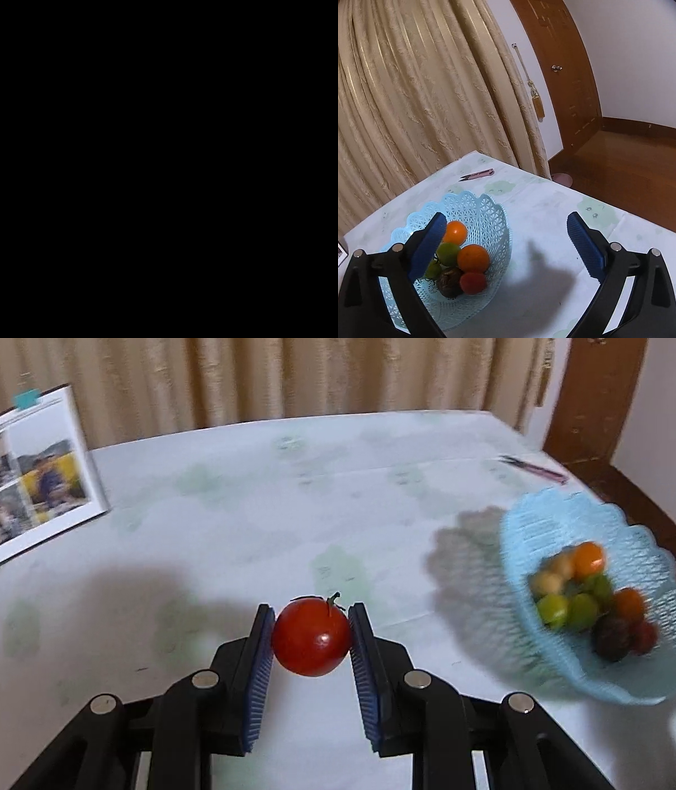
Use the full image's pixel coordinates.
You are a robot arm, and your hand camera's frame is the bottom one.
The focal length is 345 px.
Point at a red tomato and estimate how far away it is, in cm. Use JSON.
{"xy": [313, 636], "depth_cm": 10.4}
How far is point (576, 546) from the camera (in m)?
0.256
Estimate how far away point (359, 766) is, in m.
0.155
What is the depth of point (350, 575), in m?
0.264
